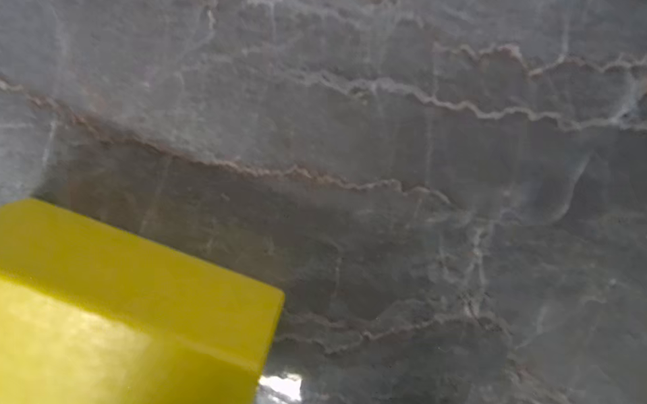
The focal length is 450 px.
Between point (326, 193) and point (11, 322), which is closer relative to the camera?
point (11, 322)

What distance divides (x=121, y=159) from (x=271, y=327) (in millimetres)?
46

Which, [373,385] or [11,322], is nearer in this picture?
[11,322]

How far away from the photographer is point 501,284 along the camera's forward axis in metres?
0.095

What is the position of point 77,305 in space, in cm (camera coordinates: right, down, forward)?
(-3.8, 1.5, 6.7)

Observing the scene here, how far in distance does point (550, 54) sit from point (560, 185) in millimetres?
23

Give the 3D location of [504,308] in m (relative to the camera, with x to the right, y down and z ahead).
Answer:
(0.037, 0.021, 0.096)

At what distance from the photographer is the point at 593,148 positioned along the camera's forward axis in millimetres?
90

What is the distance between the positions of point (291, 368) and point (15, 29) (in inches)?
3.47

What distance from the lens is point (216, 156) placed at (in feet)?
0.302

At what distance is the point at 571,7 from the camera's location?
8.5 cm

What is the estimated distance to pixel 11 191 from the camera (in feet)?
0.312

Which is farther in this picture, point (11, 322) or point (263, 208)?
point (263, 208)

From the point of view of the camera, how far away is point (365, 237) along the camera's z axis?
0.310 ft

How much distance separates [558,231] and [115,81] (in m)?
0.092

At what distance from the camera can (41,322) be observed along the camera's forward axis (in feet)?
0.222

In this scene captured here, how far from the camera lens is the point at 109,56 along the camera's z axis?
89mm

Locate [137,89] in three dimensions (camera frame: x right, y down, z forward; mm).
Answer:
(-38, -21, 90)

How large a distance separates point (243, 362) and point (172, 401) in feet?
0.044

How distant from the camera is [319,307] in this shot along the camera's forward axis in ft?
0.321
